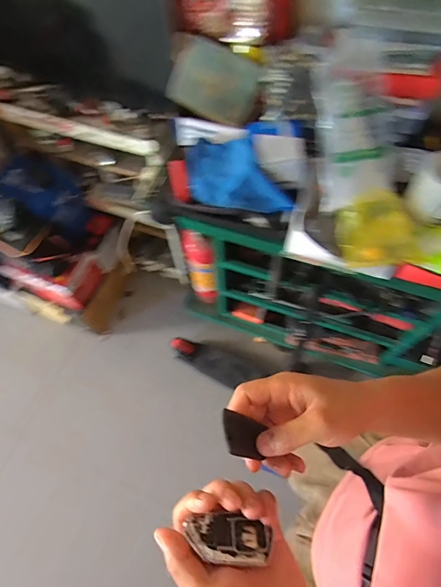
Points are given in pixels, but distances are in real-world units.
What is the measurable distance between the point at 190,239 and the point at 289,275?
0.336 meters

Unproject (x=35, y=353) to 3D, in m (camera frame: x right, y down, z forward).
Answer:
(-0.864, 0.277, 1.701)

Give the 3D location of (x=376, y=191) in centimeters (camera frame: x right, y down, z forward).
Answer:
(33.8, -22.2, 78.6)

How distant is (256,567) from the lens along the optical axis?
0.966ft

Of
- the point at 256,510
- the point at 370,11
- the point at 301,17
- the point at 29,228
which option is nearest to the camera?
the point at 256,510

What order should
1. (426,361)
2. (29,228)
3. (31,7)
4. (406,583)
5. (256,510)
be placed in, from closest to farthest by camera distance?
(256,510), (406,583), (31,7), (29,228), (426,361)

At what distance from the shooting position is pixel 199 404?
5.142 feet

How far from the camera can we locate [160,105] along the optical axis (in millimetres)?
1079

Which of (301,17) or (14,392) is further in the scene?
(14,392)

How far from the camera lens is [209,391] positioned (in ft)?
5.183

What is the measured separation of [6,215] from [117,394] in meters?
0.807

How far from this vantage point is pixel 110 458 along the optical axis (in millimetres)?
1419

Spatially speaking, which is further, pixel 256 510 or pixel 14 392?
pixel 14 392

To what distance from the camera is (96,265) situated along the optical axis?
1.426 metres

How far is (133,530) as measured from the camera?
1.381 metres

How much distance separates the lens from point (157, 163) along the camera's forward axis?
990 mm

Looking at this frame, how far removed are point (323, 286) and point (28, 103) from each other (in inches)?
39.90

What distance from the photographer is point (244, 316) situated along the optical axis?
145.0cm

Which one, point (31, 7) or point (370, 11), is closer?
point (370, 11)

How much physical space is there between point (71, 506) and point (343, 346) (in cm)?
115.6

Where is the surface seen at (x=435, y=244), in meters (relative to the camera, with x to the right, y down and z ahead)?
(0.445, -0.102, 0.759)

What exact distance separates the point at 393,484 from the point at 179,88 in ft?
2.716

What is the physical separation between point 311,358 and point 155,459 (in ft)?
2.432
